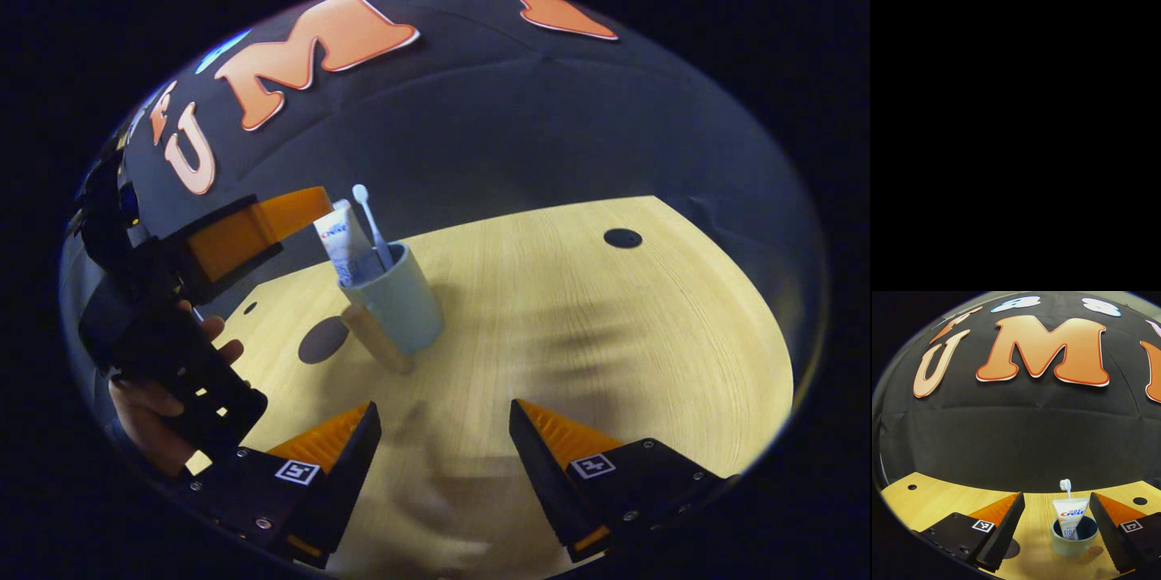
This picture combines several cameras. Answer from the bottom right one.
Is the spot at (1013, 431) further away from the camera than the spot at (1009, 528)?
yes
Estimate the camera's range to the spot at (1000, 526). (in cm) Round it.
About 7 centimetres from the camera.
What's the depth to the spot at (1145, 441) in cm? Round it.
Its depth is about 26 centimetres.
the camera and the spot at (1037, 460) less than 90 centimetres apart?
yes
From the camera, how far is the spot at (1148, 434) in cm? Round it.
Approximately 25 centimetres.
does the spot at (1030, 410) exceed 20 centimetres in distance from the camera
yes
